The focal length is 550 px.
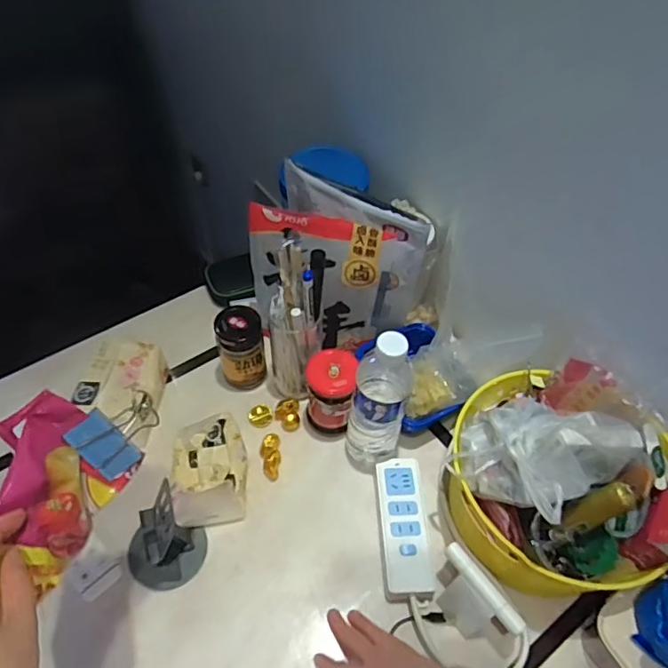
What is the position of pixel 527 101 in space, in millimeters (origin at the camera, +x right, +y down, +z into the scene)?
(223, -268, 634)

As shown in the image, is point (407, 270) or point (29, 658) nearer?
point (29, 658)

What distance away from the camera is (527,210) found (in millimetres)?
674

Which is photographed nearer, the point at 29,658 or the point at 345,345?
the point at 29,658

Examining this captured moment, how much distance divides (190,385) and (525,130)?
0.560 m

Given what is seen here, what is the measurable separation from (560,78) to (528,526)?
0.475 metres

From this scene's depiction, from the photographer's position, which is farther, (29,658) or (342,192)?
(342,192)

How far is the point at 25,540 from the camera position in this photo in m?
0.384

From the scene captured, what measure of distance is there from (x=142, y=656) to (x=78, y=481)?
287mm

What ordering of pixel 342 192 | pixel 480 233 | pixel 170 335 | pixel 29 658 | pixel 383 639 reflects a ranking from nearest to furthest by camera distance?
pixel 29 658
pixel 383 639
pixel 342 192
pixel 480 233
pixel 170 335

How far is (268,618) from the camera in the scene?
619 mm

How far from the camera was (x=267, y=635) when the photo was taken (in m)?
0.609

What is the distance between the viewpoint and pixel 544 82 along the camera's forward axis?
0.604m

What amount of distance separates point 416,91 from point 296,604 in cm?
71.2

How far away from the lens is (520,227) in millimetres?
693

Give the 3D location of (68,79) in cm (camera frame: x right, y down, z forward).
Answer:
(-43.9, -42.2, 91.2)

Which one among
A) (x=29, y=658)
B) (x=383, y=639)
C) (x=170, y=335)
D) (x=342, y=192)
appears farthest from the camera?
(x=170, y=335)

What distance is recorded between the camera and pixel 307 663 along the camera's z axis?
59.5cm

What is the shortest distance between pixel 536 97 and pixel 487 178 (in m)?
0.123

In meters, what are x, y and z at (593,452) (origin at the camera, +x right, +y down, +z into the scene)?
(0.261, 0.119, 0.553)

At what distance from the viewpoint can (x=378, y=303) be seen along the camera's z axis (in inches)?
29.10

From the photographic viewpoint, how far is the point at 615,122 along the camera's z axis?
51.7cm

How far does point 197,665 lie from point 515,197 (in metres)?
0.650
